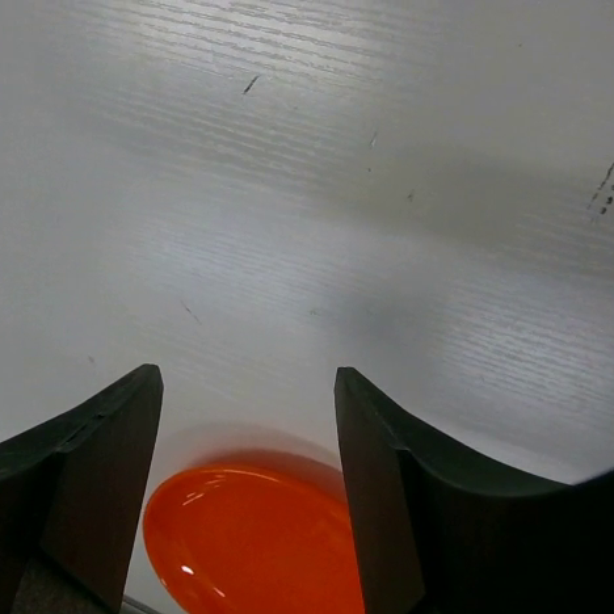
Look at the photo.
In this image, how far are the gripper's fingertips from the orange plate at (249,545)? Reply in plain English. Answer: Distance from the claw tips to the orange plate at (249,545) is estimated at 164 mm.
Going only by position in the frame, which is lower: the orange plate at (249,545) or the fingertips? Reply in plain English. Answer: The orange plate at (249,545) is lower in the frame.
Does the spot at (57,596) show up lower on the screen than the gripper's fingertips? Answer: Yes.
